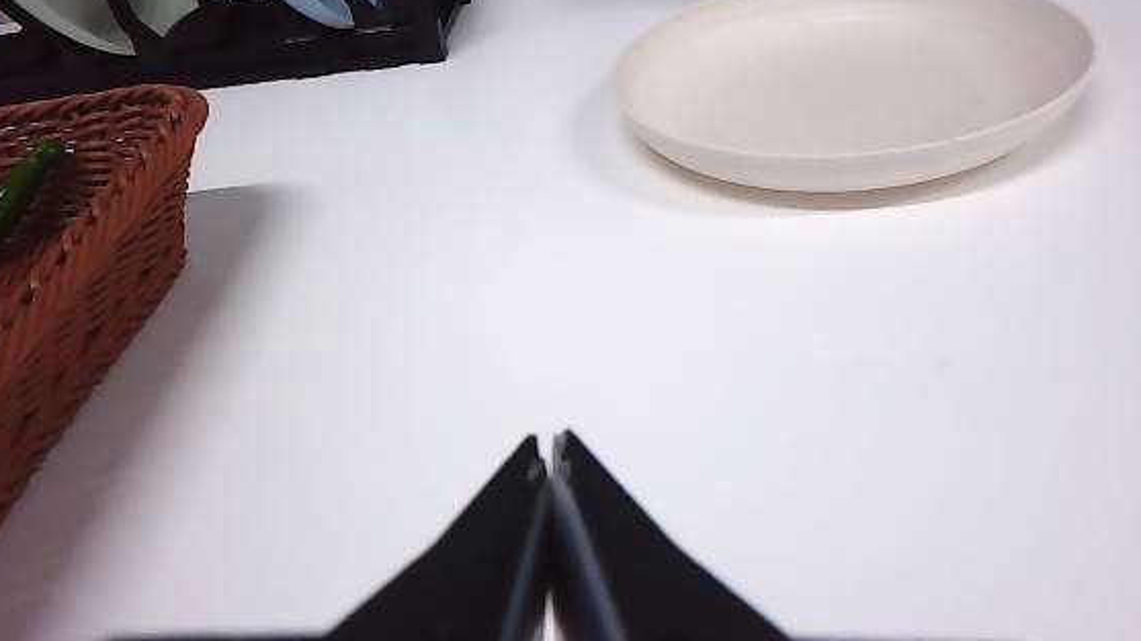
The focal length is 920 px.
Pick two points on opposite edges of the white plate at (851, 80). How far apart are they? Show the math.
Real size ≈ 19.0 cm
Edges: (620, 97), (1090, 67)
Apparent size = √((1090 − 620)² + (97 − 67)²) = 471 px
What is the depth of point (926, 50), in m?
0.44
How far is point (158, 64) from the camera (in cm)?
58.3
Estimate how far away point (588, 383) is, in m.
0.30
